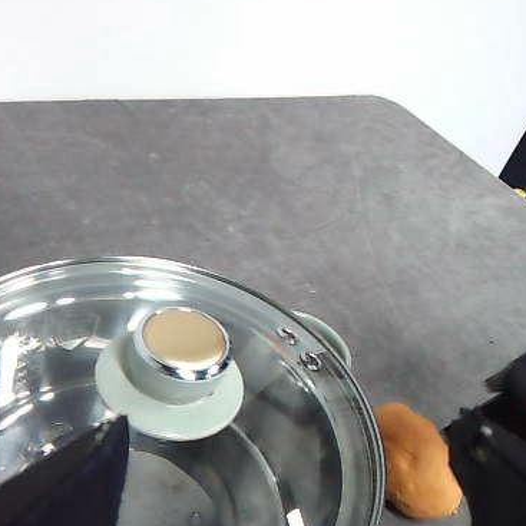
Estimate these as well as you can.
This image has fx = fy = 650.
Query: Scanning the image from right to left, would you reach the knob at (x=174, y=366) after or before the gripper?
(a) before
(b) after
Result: (b)
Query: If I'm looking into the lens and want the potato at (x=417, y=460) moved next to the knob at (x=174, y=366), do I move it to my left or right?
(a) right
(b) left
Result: (a)
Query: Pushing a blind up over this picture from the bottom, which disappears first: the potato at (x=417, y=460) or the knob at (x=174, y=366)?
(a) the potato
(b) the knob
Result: (a)
